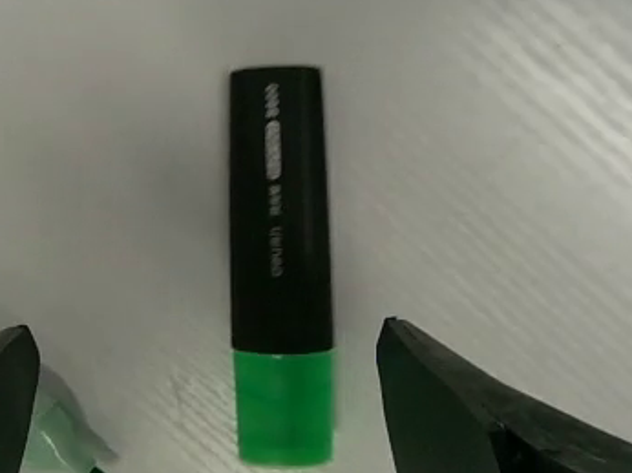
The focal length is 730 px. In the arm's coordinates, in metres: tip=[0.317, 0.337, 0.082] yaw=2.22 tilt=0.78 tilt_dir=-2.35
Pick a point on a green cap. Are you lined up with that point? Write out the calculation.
Green cap: at (284, 389)
Going straight down, the gripper lands at: (234, 301)
Gap right in the image: about 0.013 m
Gap up in the image: about -0.022 m
Image right, in the arm's axes = (cos(yaw), sin(yaw)) = (cos(2.22), sin(2.22)) = (-0.605, 0.797)
Image up, in the arm's axes = (-sin(yaw), cos(yaw)) = (-0.797, -0.605)
Move = gap right * image right + gap up * image up = 0.013 * (-0.605, 0.797) + (-0.022) * (-0.797, -0.605) = (0.010, 0.024) m
New position = tip + move = (0.317, 0.337) + (0.010, 0.024) = (0.327, 0.361) m
Length of the move = sqrt(0.010^2 + 0.024^2) = 0.026 m
Lined up (within 0.02 m)? 0.026 >= 0.02, so no
